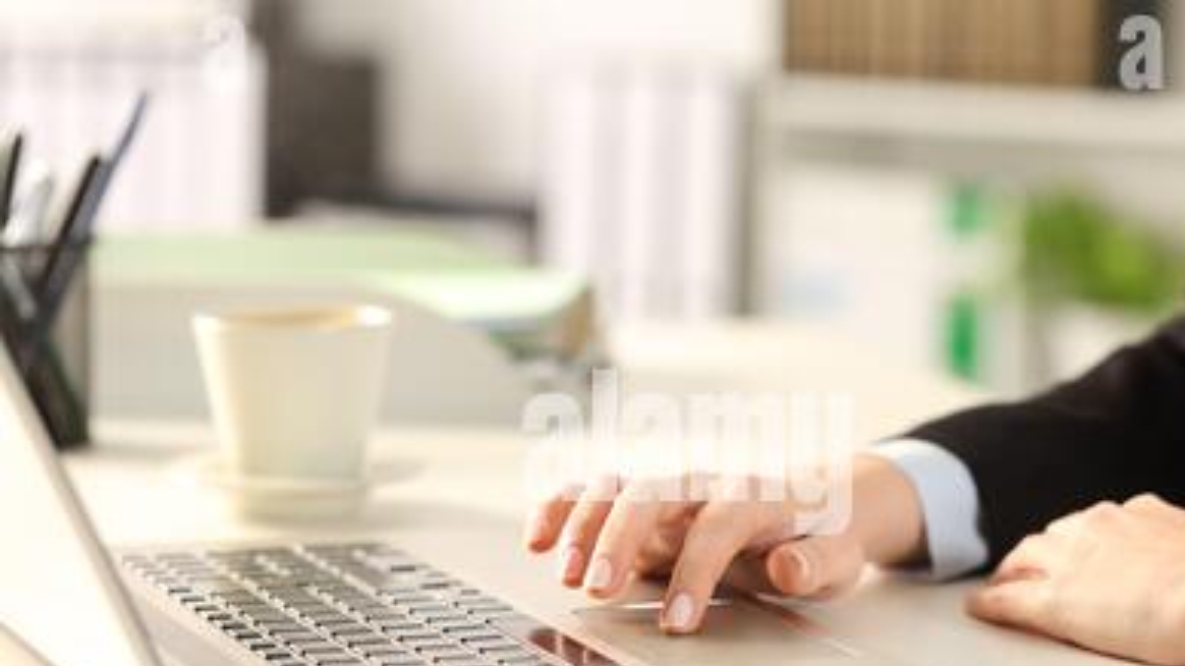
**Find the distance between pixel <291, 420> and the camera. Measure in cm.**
about 170.6 centimetres

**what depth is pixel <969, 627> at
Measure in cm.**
about 152.5 centimetres

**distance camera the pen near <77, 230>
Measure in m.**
about 1.842 metres

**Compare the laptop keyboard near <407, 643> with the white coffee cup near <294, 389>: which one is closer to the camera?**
the laptop keyboard

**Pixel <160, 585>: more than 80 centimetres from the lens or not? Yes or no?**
yes

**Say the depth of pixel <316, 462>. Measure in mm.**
about 1710 millimetres

